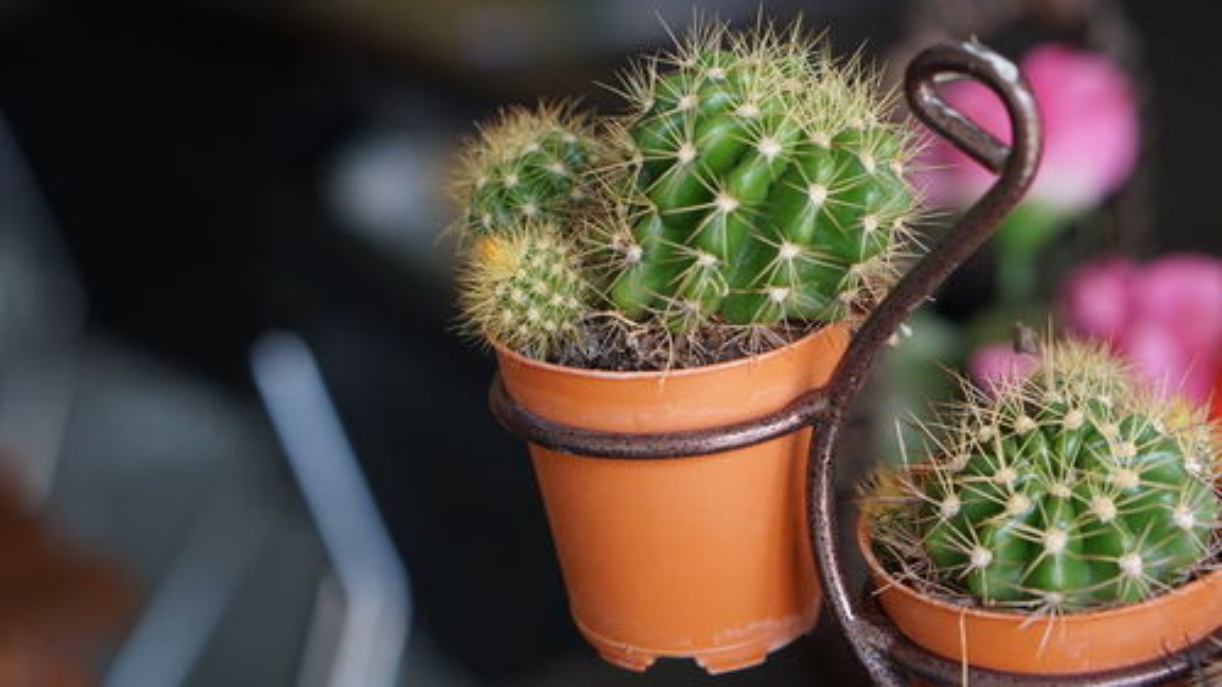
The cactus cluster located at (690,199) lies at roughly 36.5 centimeters from the camera.
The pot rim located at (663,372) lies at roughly 37.0 centimeters from the camera.
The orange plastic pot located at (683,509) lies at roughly 38.5 centimeters from the camera.
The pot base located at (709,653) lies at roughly 39.8 centimeters from the camera.
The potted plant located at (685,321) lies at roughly 37.0 centimeters from the camera.
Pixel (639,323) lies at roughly 37.5 centimeters from the camera.
